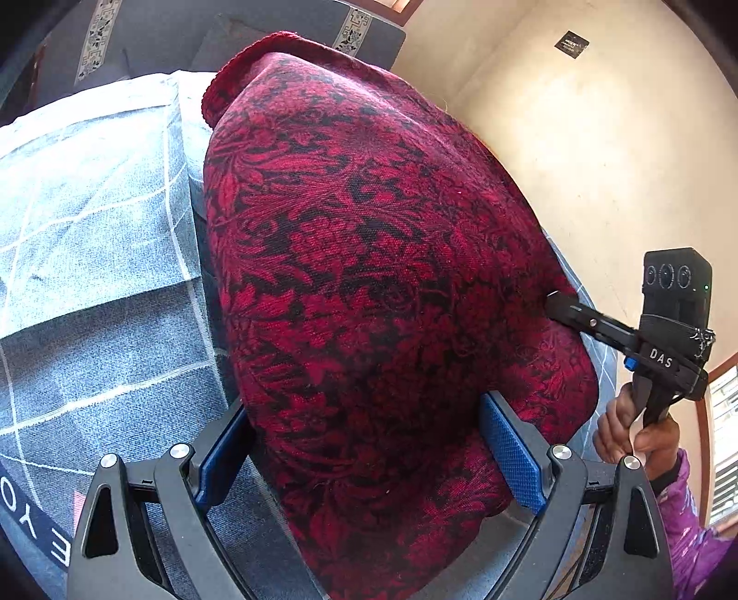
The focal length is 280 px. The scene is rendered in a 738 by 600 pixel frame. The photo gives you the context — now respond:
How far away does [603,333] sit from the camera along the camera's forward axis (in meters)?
0.126

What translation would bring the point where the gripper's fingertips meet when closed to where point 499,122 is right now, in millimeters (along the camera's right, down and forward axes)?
(752, -1156, 1146)

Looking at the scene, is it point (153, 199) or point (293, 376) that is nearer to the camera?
point (293, 376)

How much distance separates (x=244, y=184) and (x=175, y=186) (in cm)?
11.3

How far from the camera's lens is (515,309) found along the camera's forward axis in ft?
0.432

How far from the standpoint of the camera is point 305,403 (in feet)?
0.255

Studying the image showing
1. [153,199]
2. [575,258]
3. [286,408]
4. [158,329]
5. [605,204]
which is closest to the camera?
[286,408]

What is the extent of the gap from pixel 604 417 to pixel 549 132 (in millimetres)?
1562

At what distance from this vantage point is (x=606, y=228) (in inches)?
38.53

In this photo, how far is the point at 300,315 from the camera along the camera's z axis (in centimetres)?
8.0

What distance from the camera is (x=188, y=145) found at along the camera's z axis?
169 mm

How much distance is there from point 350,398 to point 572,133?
1.655m

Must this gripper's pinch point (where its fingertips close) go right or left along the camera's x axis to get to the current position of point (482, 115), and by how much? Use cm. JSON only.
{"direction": "right", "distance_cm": 68.2}

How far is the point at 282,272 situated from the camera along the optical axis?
0.080 meters

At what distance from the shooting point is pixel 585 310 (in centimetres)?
13.9

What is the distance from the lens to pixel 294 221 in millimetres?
81

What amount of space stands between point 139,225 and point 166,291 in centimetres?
5.0

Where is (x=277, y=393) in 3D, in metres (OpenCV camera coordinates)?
(-0.027, 0.023, 0.077)

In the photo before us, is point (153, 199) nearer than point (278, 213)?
No

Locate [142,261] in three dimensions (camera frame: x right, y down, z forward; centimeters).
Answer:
(-11.7, -2.7, 11.0)

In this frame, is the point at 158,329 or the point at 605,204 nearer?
the point at 158,329

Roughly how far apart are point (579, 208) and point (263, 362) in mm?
1548

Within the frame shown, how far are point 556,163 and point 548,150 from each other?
8.8cm

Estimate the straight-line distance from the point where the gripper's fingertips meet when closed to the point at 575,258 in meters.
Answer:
1.477

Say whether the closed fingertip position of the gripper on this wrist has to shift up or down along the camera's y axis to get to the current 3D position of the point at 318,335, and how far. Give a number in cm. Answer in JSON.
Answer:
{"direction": "up", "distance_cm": 2.9}

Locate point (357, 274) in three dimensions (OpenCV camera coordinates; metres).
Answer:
(-0.004, -0.012, 0.087)

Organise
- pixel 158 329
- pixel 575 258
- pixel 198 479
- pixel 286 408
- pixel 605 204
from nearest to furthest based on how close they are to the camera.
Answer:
1. pixel 198 479
2. pixel 286 408
3. pixel 158 329
4. pixel 605 204
5. pixel 575 258
